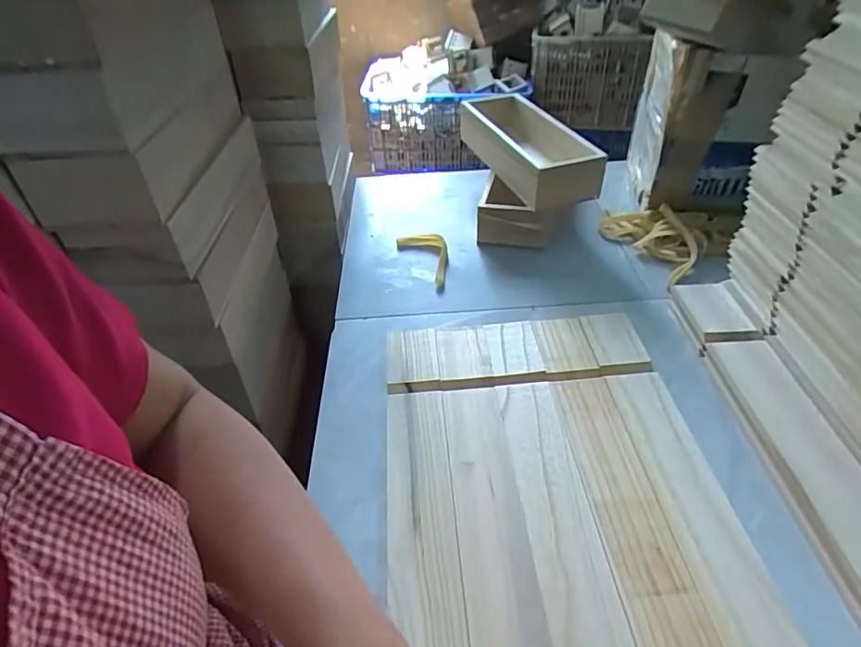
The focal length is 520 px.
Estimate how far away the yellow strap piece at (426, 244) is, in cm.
76.1
